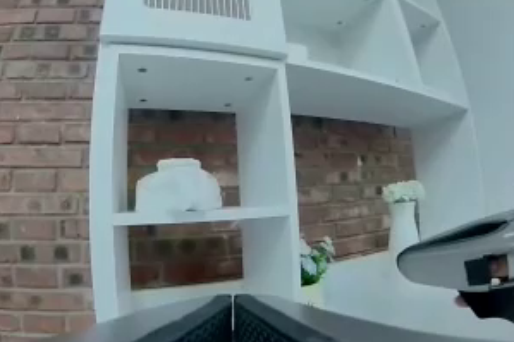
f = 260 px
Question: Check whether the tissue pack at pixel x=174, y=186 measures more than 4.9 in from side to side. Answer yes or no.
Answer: no

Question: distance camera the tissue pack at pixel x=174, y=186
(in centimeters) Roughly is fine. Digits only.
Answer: 33

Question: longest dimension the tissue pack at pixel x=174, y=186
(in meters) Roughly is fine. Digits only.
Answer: 0.11

